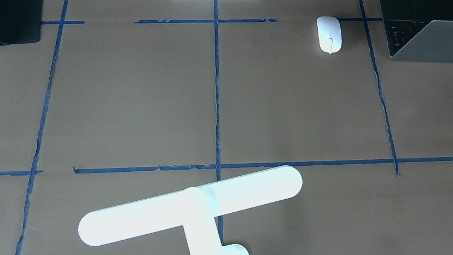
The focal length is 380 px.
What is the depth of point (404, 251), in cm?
77.7
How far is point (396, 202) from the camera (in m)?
0.82
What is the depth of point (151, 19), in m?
0.99
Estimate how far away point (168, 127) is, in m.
0.87
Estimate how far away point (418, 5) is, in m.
1.04
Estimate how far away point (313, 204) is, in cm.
80.8
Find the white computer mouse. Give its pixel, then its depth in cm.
(329, 28), 97.4 cm
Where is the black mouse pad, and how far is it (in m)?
(15, 16), 0.969 m
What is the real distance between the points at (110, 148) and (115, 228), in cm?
42.8
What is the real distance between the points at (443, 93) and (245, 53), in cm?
50.3
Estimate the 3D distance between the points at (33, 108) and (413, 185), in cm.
88.7
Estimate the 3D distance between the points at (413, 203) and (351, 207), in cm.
13.6
